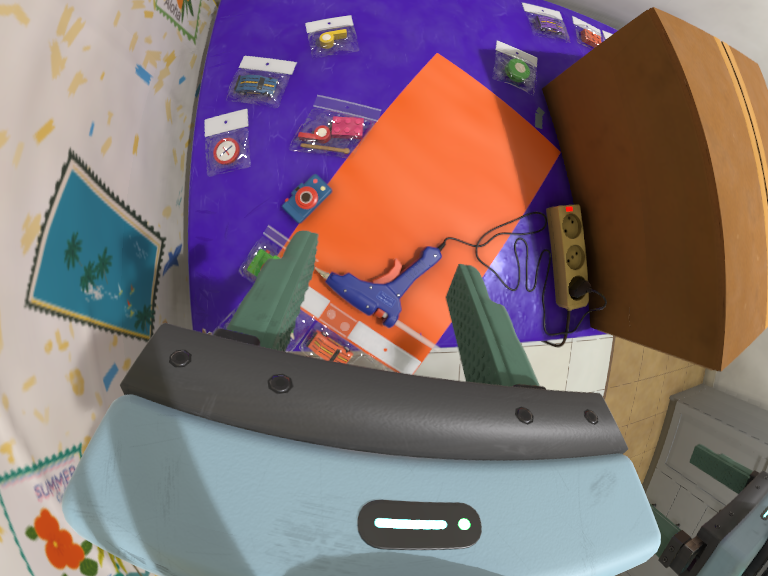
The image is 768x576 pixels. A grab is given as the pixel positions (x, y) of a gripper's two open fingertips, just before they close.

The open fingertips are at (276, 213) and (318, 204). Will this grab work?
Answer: No

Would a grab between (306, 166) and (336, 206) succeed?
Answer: Yes

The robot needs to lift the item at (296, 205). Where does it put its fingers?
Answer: [[291, 182], [322, 214]]

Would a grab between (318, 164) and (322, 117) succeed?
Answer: Yes

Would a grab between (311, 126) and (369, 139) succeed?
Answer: Yes

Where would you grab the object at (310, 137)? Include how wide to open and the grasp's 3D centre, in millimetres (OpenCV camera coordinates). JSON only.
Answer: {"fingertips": [[328, 159], [331, 112]], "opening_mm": 68, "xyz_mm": [-71, -201, 405]}

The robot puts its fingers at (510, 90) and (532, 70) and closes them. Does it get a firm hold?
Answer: No

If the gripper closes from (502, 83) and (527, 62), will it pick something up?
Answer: Yes

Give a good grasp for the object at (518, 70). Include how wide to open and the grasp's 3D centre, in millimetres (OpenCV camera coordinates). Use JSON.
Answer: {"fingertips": [[513, 54], [517, 92]], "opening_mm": 73, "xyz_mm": [204, -334, 418]}

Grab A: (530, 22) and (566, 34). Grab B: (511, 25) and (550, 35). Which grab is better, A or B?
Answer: A

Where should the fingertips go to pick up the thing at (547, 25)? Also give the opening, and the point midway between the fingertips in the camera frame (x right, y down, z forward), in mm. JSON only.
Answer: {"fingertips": [[529, 13], [564, 42]], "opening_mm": 81, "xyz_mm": [288, -459, 414]}

